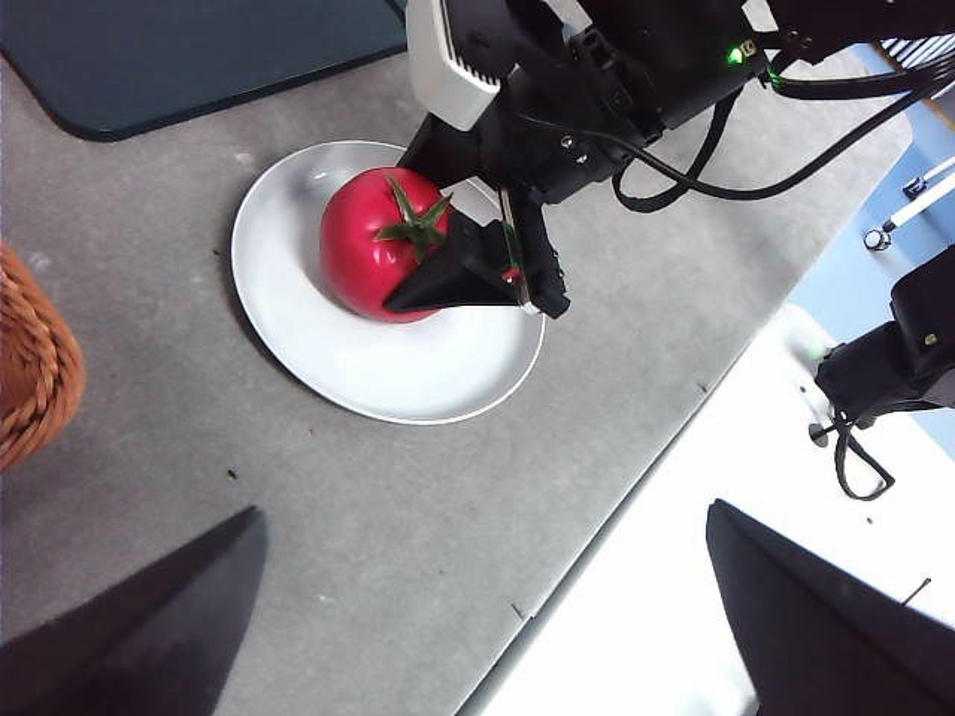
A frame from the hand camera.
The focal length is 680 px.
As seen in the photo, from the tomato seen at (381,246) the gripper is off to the right.
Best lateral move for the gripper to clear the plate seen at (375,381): right.
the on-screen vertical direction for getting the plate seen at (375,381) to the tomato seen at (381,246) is up
